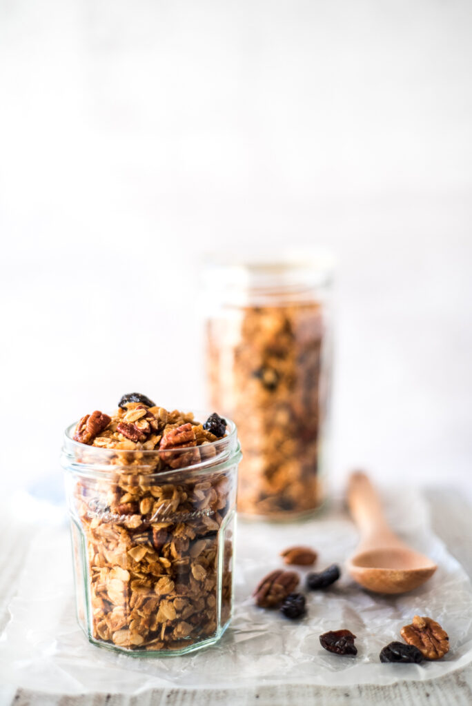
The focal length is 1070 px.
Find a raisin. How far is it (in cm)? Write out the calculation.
Pixel: (401, 653)
Edge pixels: (380, 652), (421, 654)
Size in pixels = sqrt((421 - 380)^2 + (654 - 652)^2) = 41 px
Actual size ≈ 1.8 cm
Depth = focal length * actual size / size in pixels = 1070 * 1.8 / 41 = 47.0 cm
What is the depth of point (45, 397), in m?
0.793
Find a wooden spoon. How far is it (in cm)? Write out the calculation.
Pixel: (381, 546)
Edge pixels: (349, 479), (404, 592)
Size in pixels = sqrt((404 - 349)^2 + (592 - 479)^2) = 126 px
Actual size ≈ 6.4 cm
Depth = focal length * actual size / size in pixels = 1070 * 6.4 / 126 = 54.3 cm
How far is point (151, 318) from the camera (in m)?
0.771
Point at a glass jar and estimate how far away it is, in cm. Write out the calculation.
Pixel: (272, 376)
Edge pixels: (264, 262), (286, 518)
Size in pixels = sqrt((286 - 264)^2 + (518 - 262)^2) = 257 px
Actual size ≈ 14.9 cm
Depth = focal length * actual size / size in pixels = 1070 * 14.9 / 257 = 62.0 cm
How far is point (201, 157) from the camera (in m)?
0.737
